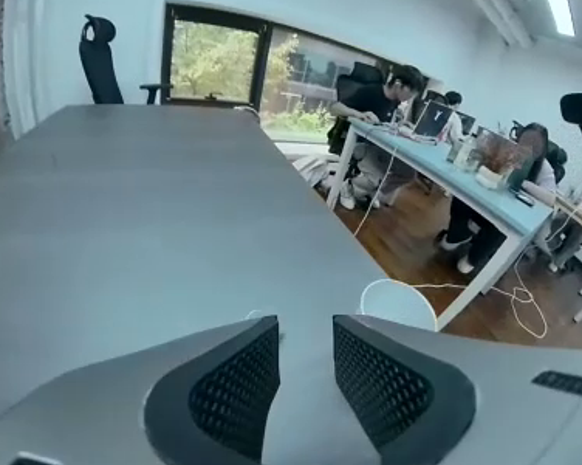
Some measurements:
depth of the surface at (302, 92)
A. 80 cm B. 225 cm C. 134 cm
B
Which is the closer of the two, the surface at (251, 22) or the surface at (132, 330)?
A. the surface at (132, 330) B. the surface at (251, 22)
A
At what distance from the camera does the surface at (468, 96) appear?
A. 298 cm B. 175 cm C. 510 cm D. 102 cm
A
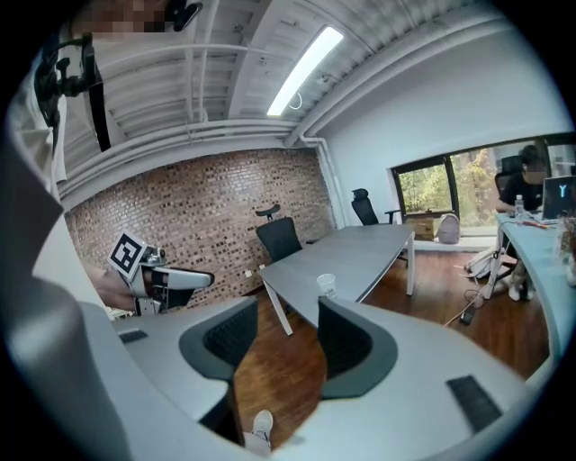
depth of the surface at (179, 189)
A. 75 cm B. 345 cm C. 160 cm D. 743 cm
C
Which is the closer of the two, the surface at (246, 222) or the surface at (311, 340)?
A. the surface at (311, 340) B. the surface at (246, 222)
A
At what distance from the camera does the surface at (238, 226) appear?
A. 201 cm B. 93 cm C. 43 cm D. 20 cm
A
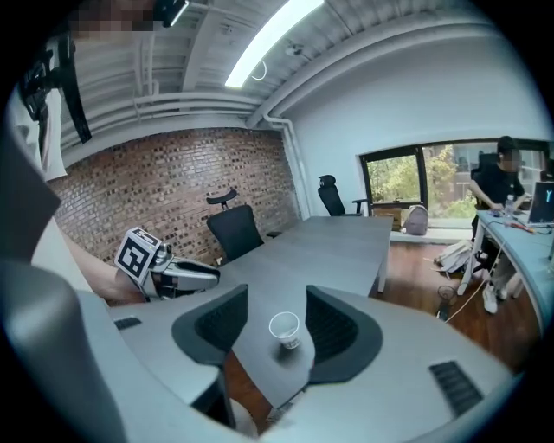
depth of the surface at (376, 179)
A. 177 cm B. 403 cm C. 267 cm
A
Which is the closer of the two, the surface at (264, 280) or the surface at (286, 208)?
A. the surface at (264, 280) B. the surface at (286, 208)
A
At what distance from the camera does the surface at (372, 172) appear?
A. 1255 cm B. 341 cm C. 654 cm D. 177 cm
D
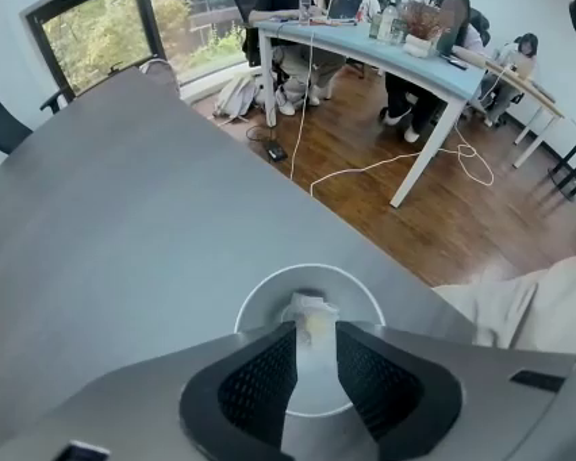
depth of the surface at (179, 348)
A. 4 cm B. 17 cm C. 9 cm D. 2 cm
B
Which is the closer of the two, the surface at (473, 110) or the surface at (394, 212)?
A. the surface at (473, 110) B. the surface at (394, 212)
B
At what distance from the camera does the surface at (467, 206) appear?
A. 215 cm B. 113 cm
B
